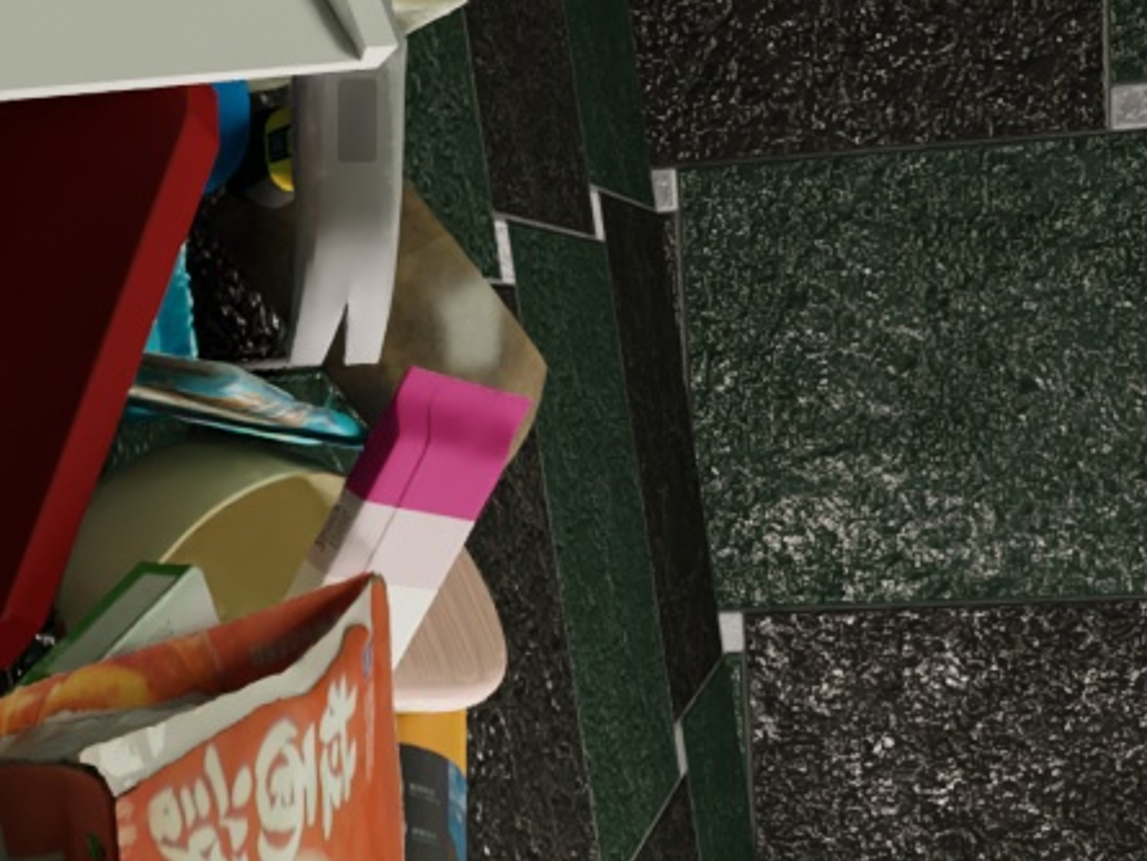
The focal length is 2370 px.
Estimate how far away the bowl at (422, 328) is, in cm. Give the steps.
Edges: (203, 308), (541, 353)
True span ~ 14.0 cm
Span in the image = sqrt((541 - 203)**2 + (353 - 308)**2) = 341 px
Depth = focal length * true span / span in the image = 2370 * 14.0 / 341 = 97.3 cm
